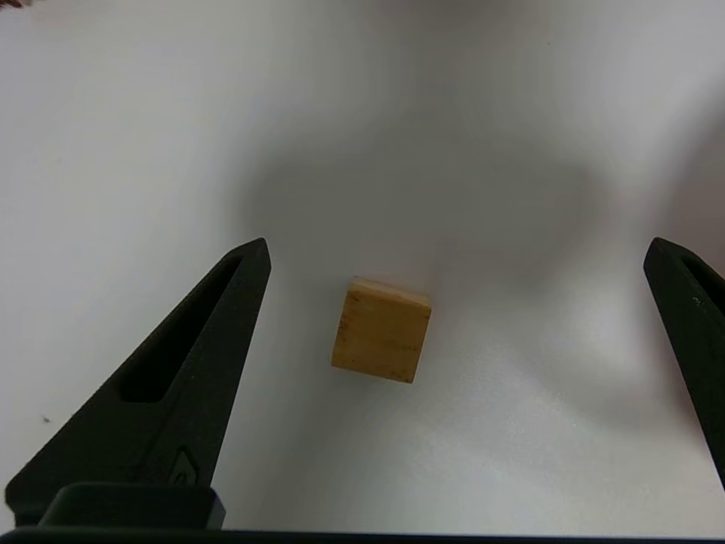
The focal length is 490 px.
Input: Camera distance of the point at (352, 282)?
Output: 6.0 inches
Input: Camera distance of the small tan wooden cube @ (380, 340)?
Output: 5.6 inches
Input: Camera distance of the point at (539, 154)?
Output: 6.3 inches
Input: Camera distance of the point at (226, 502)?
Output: 6.9 inches
